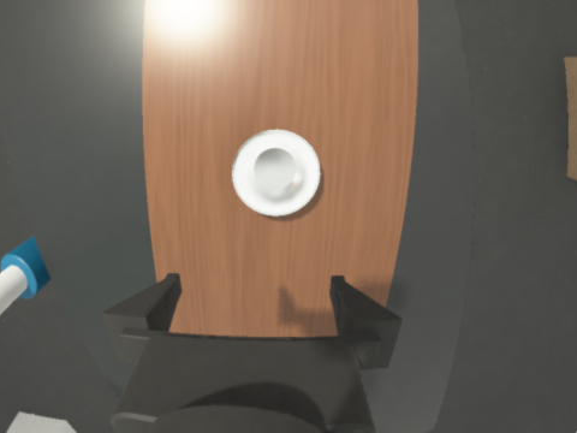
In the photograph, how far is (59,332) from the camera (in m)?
1.233

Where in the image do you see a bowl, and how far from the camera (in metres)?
(275, 172), 0.407 metres

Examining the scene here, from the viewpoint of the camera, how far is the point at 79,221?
409 millimetres

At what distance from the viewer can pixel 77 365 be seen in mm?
1309

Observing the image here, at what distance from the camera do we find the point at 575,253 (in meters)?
1.353

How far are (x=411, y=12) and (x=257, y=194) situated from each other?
0.327m

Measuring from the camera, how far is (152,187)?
40.2 cm

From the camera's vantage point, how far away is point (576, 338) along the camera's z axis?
5.419 feet

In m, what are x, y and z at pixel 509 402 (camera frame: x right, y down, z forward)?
(1.724, 1.411, 1.774)

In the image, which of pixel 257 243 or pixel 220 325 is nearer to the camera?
pixel 257 243

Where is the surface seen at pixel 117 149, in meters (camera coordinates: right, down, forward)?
(-0.229, -0.090, 0.381)

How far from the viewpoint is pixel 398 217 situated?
0.446 metres

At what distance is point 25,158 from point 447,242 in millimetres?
674

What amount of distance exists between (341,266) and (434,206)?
0.546 feet

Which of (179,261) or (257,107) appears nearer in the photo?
(257,107)

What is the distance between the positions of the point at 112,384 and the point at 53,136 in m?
0.488

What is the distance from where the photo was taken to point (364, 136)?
40.5 centimetres
